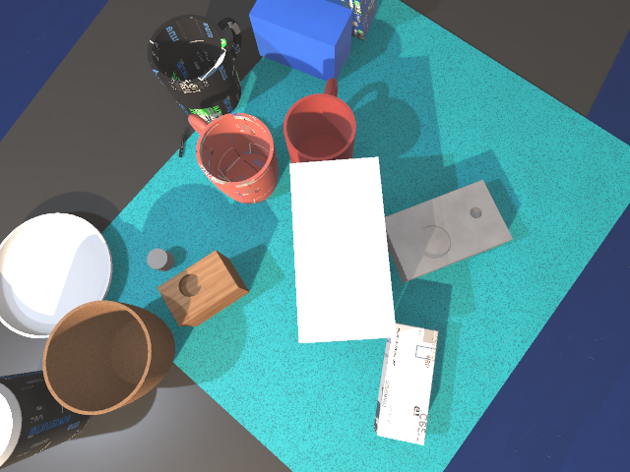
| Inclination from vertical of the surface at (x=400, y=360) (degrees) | 90 |
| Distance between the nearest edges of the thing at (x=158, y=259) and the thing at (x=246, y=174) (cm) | 8.8 |
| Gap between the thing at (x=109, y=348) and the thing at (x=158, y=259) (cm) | 4.3 |
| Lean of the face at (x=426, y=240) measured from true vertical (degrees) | 90 |
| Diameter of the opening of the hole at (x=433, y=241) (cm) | 3.4 |
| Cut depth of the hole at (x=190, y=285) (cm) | 0.7 |
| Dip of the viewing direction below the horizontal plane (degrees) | 77 |
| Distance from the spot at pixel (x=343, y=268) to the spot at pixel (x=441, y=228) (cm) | 13.6 |
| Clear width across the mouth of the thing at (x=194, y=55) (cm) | 7.1 |
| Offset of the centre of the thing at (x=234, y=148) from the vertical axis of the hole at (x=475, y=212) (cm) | 24.5 |
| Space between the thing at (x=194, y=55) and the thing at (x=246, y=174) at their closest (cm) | 1.8 |
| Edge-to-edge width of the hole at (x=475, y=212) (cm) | 1.2 |
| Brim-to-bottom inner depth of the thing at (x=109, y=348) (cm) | 8.4 |
